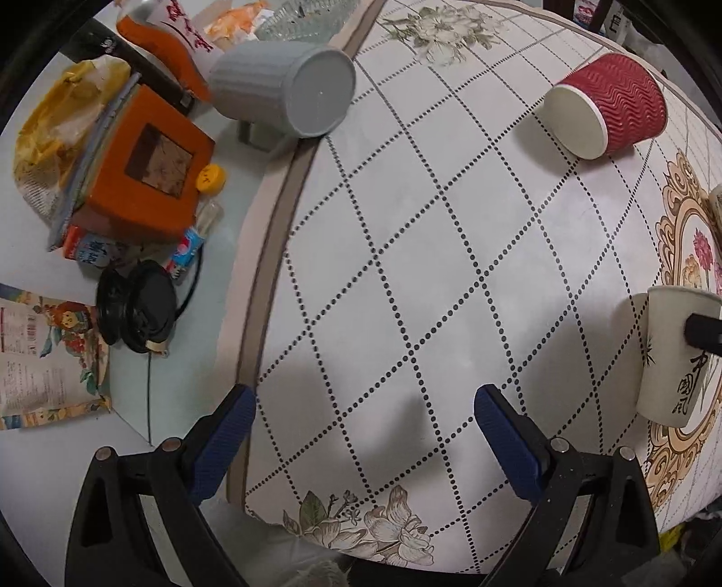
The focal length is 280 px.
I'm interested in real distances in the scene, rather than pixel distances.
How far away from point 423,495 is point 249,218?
241mm

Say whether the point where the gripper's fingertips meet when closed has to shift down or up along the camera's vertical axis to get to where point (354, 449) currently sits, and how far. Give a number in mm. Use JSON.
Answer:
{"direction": "down", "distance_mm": 60}

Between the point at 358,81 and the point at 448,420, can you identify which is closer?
the point at 448,420

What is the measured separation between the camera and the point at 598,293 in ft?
0.46

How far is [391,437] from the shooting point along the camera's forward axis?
0.16 meters

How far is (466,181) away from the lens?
16.6 centimetres

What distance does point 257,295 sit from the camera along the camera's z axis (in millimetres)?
191

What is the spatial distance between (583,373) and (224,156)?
14.00 inches

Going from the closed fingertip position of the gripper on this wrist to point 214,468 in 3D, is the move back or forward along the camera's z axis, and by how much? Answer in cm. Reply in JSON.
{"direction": "back", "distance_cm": 6.1}

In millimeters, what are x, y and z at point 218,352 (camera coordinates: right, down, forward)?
(-114, 37, 195)

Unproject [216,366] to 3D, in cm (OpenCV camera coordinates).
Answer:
(-11.6, 4.8, 19.5)

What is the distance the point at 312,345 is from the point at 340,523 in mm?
140

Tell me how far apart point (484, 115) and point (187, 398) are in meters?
0.35

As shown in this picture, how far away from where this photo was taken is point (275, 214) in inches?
7.64

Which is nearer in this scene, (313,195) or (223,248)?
(313,195)

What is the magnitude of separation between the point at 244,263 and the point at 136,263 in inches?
7.03

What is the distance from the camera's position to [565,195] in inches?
5.87

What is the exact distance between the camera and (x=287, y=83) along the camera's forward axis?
12.7 centimetres

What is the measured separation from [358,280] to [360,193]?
0.06m

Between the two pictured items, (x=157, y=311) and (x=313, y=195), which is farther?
(x=157, y=311)

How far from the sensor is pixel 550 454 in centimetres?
6.0

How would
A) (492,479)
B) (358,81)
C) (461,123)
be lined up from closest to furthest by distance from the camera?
(492,479) → (461,123) → (358,81)

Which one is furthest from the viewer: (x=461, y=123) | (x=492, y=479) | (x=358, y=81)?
(x=358, y=81)

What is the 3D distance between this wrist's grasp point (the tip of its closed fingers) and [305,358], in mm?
61

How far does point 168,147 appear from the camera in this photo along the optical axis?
0.552 ft

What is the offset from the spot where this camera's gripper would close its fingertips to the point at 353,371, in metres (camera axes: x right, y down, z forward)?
(-0.006, 0.006, 0.041)

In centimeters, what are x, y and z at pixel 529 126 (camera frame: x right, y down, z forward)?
(13.5, -14.4, 15.8)
